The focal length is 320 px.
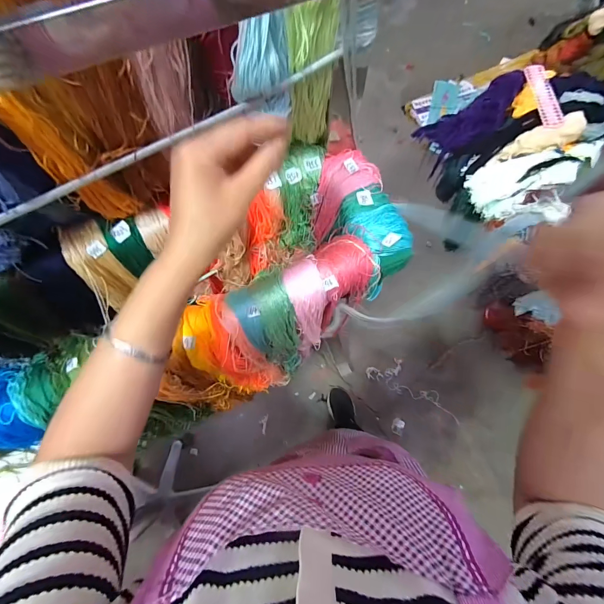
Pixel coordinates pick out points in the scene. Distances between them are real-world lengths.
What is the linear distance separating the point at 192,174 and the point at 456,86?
47.72 inches

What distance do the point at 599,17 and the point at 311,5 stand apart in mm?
1193

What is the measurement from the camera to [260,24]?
0.299m

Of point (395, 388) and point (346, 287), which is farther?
point (395, 388)

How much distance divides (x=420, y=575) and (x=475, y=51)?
2388 mm

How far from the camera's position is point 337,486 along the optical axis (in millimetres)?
266

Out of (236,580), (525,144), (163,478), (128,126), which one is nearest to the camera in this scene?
(236,580)

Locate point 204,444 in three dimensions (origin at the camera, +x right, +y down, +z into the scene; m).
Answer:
(-0.391, 0.577, 1.275)

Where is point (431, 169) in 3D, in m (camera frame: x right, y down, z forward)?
(0.446, -0.451, 1.090)

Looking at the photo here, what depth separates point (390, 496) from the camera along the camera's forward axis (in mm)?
258

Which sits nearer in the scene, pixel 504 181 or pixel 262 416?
pixel 504 181

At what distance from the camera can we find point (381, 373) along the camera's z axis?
1338 mm

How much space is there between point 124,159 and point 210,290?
344mm

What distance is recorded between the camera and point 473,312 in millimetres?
1265

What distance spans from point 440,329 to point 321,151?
42.29 inches

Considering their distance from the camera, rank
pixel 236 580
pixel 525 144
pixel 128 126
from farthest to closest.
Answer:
pixel 525 144
pixel 128 126
pixel 236 580

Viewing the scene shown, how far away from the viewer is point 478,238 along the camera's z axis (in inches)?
44.23

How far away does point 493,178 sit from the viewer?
3.076 ft

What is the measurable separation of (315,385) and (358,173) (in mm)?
1008

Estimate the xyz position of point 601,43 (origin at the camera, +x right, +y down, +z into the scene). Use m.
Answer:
(0.881, -0.758, 0.936)

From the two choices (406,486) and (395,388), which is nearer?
(406,486)

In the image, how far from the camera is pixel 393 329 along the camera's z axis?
1.354m

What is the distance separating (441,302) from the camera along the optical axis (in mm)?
1334
